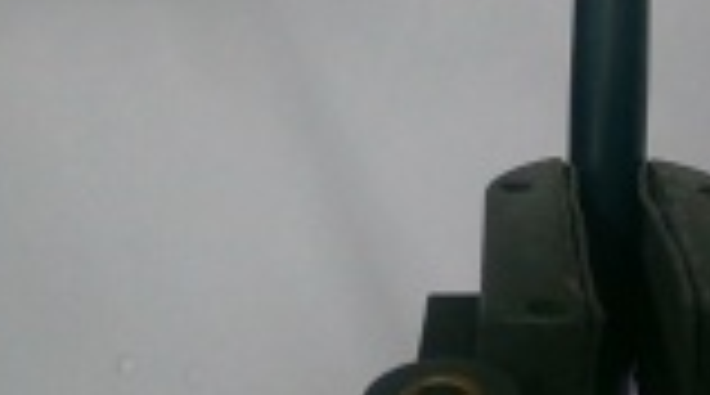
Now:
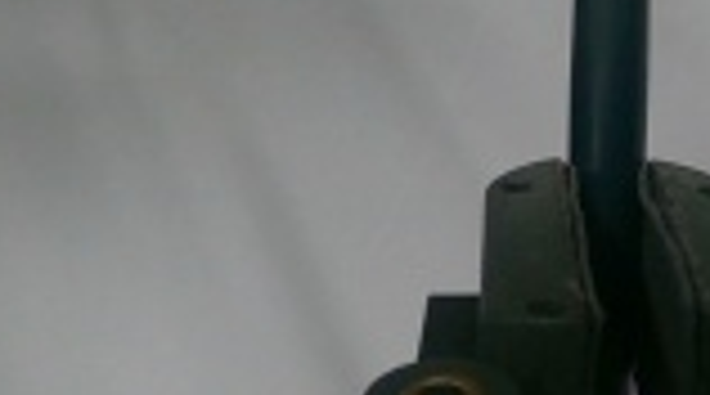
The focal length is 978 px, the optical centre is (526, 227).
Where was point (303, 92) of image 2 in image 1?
out of view
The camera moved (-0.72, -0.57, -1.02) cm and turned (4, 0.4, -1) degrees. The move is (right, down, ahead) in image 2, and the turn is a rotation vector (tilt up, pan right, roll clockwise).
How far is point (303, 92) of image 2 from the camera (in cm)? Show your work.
In image 1: out of view, so can't triangulate
Depth ≈ 23.8 cm
